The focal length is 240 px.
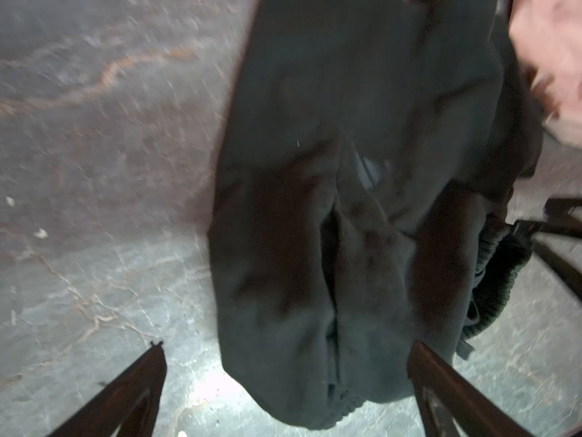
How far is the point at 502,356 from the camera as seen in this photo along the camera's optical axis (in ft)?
1.03

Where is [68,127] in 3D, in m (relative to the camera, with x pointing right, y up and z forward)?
(-0.174, 0.066, 0.189)

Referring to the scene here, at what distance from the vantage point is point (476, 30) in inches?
10.53

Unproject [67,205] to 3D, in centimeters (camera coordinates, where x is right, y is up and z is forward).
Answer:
(-17.1, 0.9, 18.6)

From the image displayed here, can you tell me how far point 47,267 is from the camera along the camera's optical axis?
179 mm

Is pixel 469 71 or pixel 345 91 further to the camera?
pixel 469 71

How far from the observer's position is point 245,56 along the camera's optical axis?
23.4cm

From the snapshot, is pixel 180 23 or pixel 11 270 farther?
pixel 180 23

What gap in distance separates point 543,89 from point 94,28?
510mm

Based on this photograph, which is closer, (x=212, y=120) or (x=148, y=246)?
(x=148, y=246)

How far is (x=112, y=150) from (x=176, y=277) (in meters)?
0.11

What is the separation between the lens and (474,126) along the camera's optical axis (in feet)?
0.87

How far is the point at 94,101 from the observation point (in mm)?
195

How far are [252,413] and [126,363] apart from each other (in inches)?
4.42

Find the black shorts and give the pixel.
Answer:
[319, 189]

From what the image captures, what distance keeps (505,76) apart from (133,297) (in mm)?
431

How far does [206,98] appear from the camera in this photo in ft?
0.73

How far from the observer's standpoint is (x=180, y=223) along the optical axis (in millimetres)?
209
